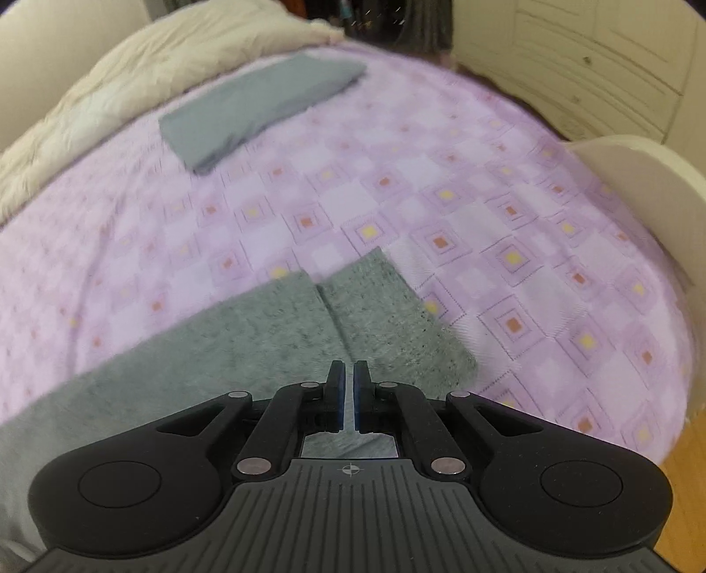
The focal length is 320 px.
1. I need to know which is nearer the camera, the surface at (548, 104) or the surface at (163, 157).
the surface at (163, 157)
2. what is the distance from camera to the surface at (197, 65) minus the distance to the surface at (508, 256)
about 300 mm
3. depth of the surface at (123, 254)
about 291 mm
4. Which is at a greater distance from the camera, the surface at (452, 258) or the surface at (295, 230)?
the surface at (295, 230)
